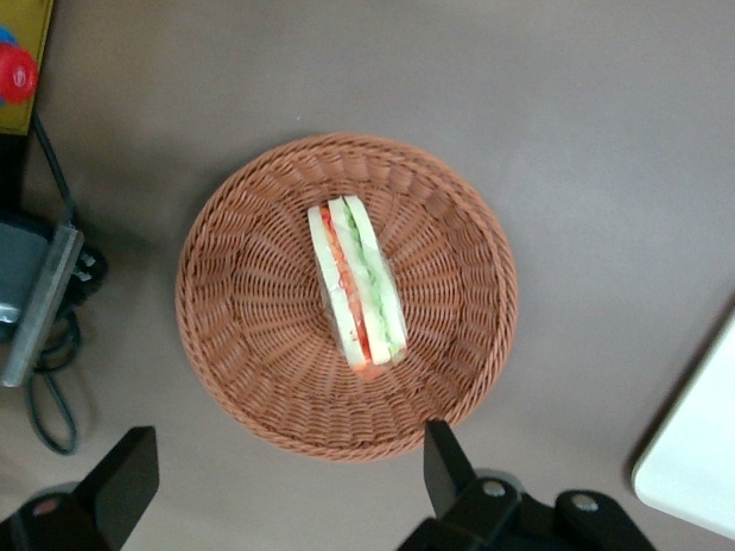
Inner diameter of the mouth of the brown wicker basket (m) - 0.274 m
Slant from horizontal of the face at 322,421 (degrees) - 61 deg
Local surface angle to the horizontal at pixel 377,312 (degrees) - 40 deg
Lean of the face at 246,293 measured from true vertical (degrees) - 83 deg
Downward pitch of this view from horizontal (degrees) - 77 deg
